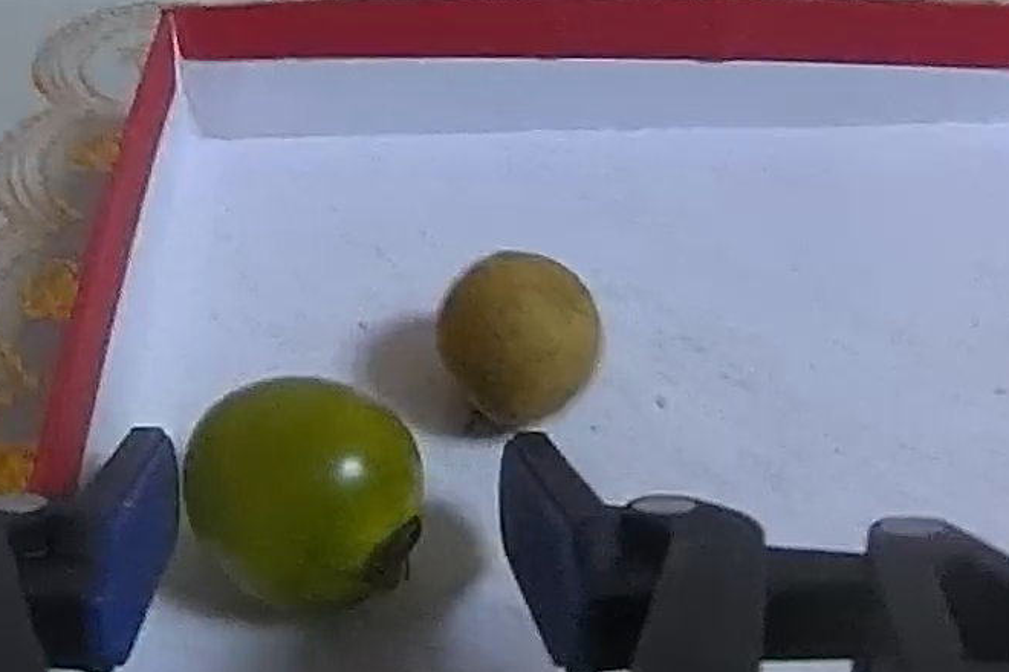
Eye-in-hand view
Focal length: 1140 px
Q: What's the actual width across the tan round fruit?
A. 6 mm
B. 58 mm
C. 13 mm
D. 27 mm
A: D. 27 mm
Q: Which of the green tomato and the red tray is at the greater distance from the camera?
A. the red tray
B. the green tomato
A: A. the red tray
